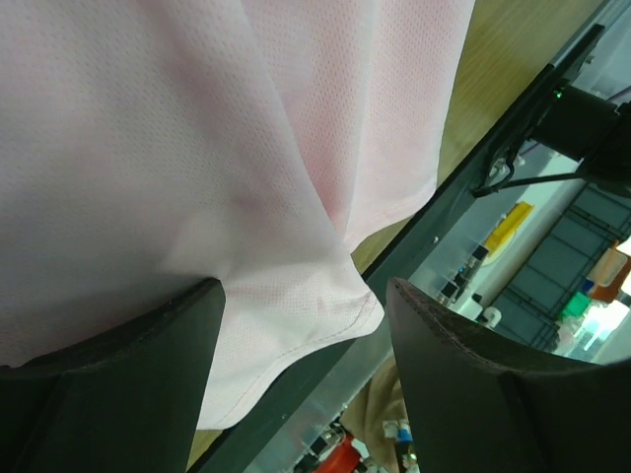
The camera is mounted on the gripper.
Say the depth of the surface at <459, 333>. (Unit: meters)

0.087

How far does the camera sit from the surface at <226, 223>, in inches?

5.0

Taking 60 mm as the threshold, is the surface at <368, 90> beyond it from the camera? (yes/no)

yes

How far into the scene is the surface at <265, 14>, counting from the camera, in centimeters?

9.3

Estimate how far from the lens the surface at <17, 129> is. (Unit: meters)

0.072

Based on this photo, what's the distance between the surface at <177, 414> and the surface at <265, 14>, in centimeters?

10.4

